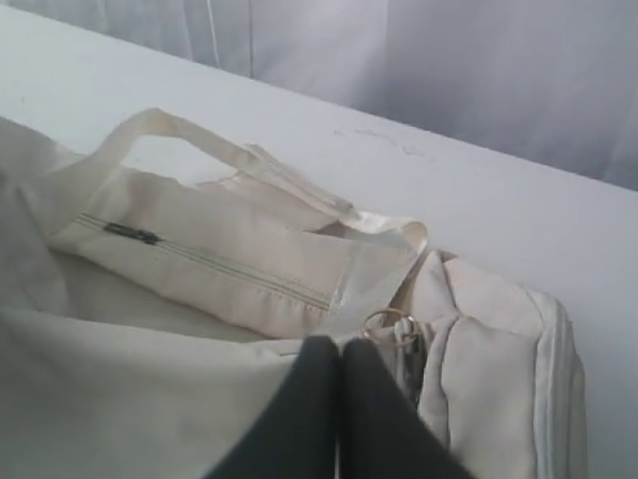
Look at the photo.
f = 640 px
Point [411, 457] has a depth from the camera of 7.8 cm.
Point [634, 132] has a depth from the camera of 56.1 cm.
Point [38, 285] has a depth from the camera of 43.3 cm.
